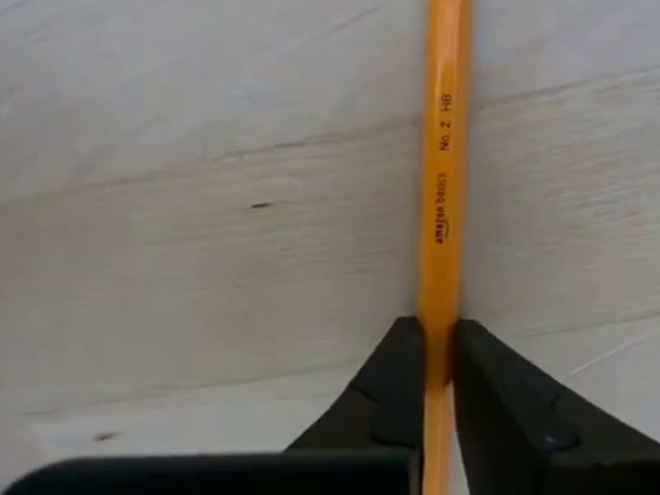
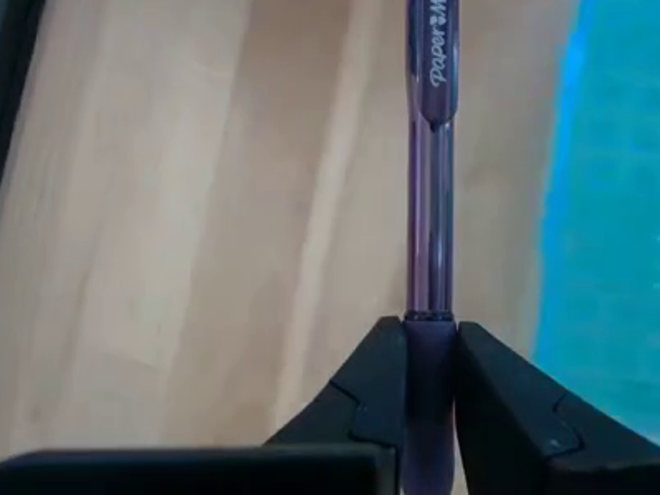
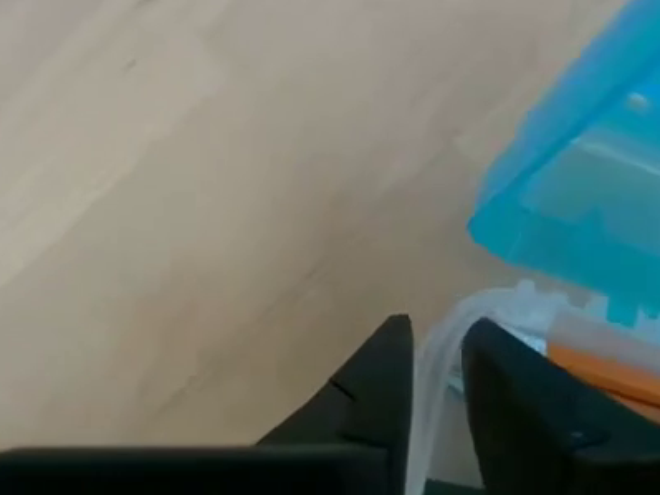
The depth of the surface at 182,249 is 13.2 centimetres.
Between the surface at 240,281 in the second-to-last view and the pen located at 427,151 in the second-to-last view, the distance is 14.4 centimetres.
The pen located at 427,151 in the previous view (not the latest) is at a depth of 10.0 centimetres.
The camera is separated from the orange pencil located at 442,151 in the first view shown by 9.3 centimetres.
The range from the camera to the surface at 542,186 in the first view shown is 9.4 centimetres.
